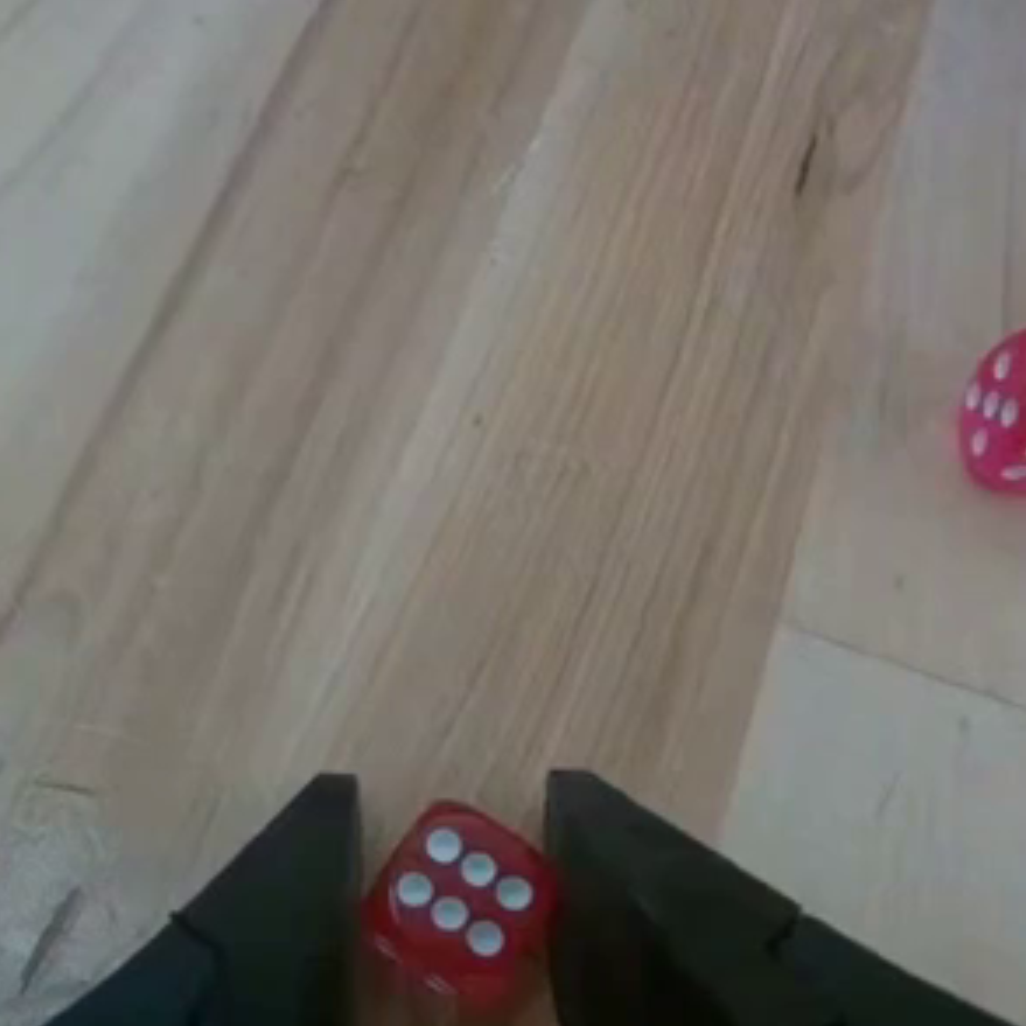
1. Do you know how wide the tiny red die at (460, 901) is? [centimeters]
1.5 centimeters.
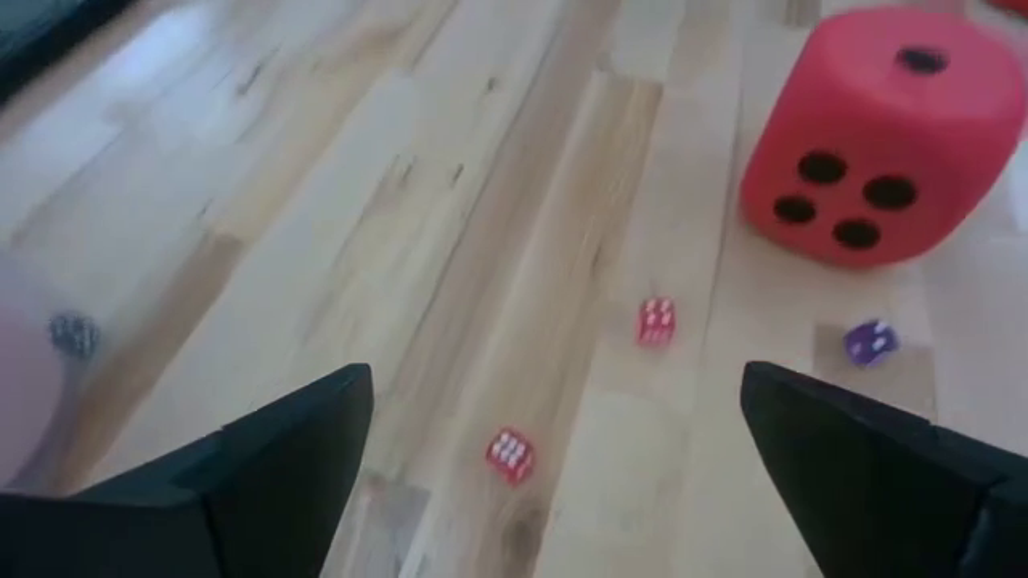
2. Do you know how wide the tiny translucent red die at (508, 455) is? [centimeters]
1.8 centimeters.
